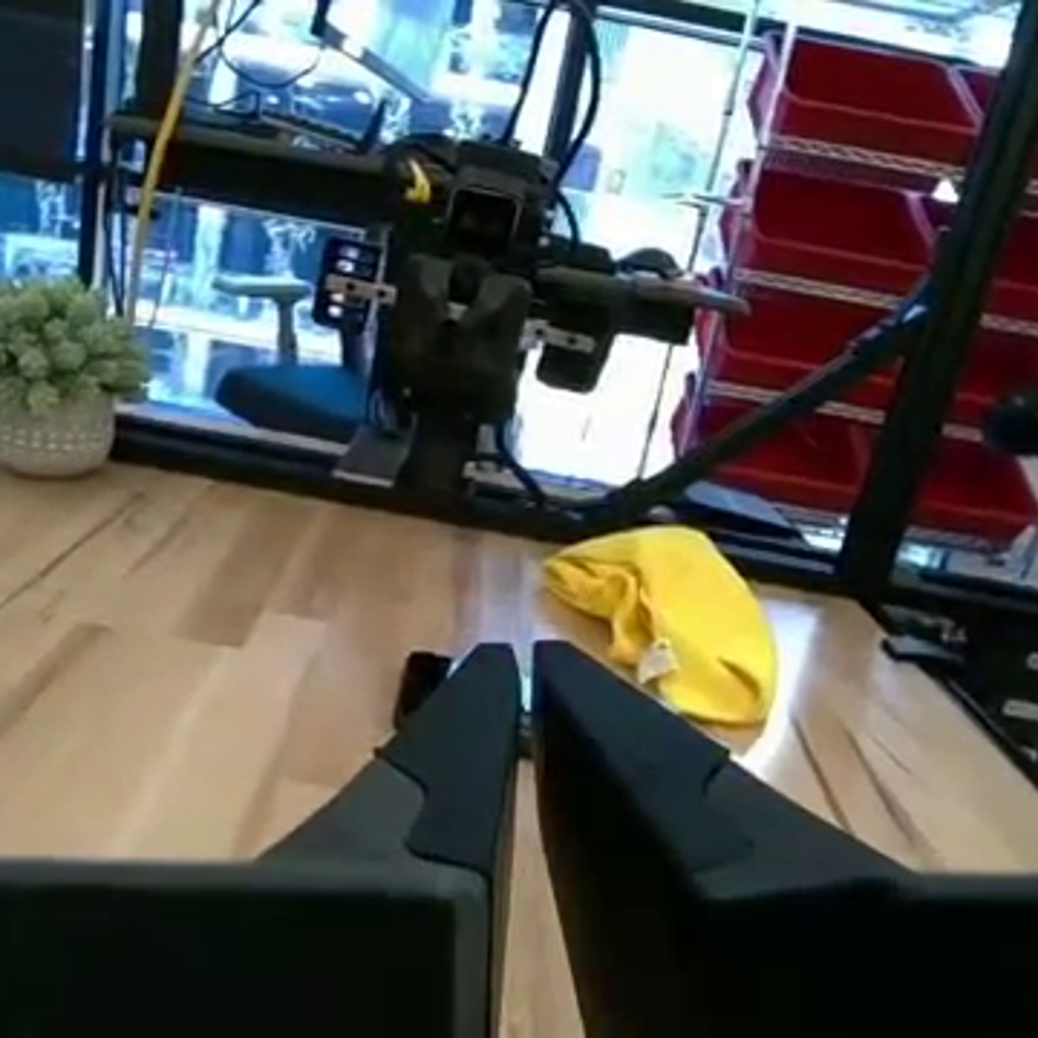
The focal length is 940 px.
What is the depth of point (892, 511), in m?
0.779
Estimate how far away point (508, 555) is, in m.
0.731
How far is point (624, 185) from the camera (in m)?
2.460
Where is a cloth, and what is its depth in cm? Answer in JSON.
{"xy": [670, 612], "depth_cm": 56.8}
